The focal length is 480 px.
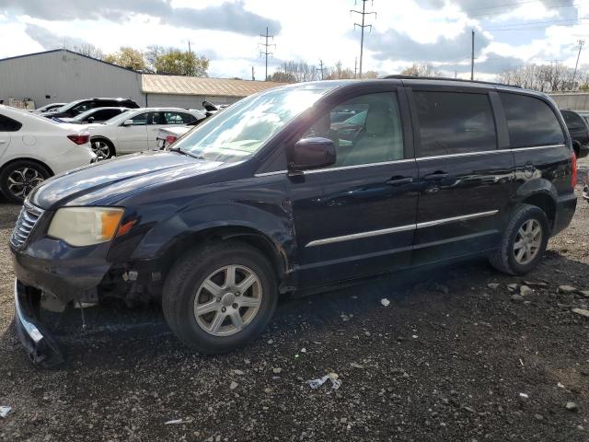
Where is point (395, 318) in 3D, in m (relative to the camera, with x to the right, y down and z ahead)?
(0.80, 0.77, 3.83)

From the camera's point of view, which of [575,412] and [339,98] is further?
[339,98]

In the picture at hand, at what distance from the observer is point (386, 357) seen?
128 inches

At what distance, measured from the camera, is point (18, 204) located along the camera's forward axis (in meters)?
7.44

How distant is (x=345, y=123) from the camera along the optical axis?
11.8 ft

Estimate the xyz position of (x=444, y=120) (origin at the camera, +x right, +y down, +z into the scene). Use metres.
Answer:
(1.26, -0.85, 4.04)

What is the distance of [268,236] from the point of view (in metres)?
3.15

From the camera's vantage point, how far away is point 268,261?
3232mm

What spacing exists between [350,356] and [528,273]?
258 centimetres

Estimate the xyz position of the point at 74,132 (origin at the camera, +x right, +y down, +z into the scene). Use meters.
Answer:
(-3.48, -1.40, 7.59)

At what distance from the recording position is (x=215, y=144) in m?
3.75

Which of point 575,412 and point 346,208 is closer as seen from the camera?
point 575,412

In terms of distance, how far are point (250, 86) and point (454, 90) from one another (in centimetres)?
4826

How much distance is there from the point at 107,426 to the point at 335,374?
4.43 feet

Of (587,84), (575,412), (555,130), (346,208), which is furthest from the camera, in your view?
(587,84)

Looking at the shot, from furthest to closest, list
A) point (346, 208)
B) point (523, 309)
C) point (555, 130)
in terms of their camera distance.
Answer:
point (555, 130)
point (523, 309)
point (346, 208)

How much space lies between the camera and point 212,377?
2.98 m

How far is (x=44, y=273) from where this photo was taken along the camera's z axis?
2.83 m

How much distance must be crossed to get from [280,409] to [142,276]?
3.67 feet

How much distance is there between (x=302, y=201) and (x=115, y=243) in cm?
122

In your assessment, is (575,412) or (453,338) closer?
(575,412)

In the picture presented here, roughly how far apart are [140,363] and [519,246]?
3.63 meters

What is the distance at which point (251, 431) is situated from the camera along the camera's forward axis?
251 cm
